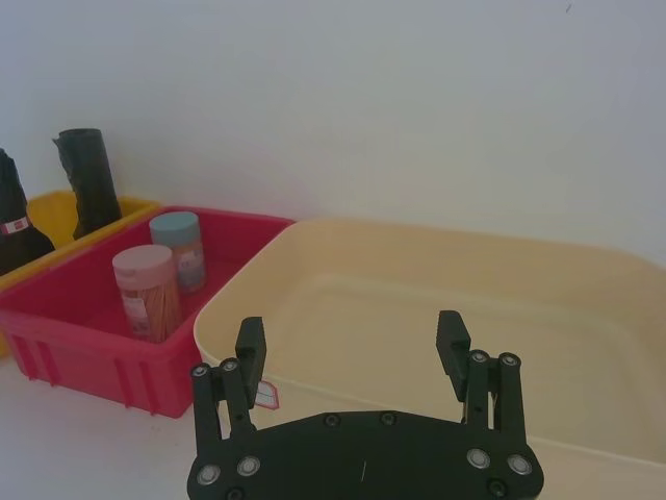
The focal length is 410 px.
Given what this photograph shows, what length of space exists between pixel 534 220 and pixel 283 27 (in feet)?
1.00

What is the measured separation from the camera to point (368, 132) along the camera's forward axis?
16.11 inches

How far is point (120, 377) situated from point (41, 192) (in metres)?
0.43

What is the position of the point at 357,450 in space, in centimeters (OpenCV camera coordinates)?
(0.6, 5.2, 10.6)

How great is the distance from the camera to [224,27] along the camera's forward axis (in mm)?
406

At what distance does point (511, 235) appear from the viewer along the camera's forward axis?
1.332 feet

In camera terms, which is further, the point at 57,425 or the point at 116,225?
the point at 116,225

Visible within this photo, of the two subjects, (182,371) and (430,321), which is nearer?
(182,371)

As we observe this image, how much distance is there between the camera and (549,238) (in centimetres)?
40.1

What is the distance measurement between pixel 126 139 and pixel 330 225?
0.28 m

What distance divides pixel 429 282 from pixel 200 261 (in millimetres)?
250

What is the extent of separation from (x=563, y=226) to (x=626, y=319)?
103 millimetres

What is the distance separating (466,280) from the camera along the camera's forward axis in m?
0.43

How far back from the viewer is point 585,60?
33.2cm

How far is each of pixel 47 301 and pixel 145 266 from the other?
101 millimetres

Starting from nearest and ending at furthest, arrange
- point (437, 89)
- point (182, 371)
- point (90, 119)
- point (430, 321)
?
point (182, 371), point (437, 89), point (430, 321), point (90, 119)

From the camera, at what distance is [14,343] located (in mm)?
313

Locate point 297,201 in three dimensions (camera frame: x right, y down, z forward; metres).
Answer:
(-0.043, -0.056, 0.470)

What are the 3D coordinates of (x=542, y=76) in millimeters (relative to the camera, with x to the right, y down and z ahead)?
(177, -148, 345)

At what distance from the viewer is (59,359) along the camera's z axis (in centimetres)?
30.8

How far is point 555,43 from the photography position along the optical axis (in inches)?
13.08

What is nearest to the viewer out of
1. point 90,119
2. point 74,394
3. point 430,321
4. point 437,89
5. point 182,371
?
point 182,371

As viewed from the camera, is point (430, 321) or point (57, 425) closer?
point (57, 425)
